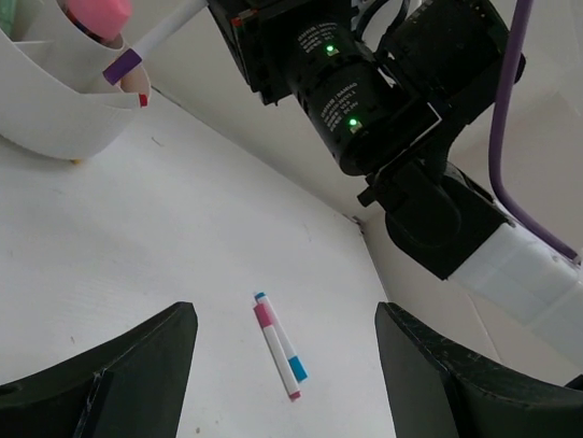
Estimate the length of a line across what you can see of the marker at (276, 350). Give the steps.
True span ≈ 12.3 cm
Opposite edges: (258, 304), (296, 398)
Span in pixels = sqrt((296 - 258)^2 + (398 - 304)^2) = 101 px
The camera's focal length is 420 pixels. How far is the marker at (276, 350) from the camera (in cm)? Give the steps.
Depth = focal length * true span / span in pixels = 420 * 12.3 / 101 = 51.1 cm
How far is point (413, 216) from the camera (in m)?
0.261
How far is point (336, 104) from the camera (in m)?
0.263
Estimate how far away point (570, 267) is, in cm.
27.5
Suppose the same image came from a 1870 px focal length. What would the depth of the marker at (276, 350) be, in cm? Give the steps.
Depth = focal length * true span / span in pixels = 1870 * 12.3 / 101 = 227.7 cm
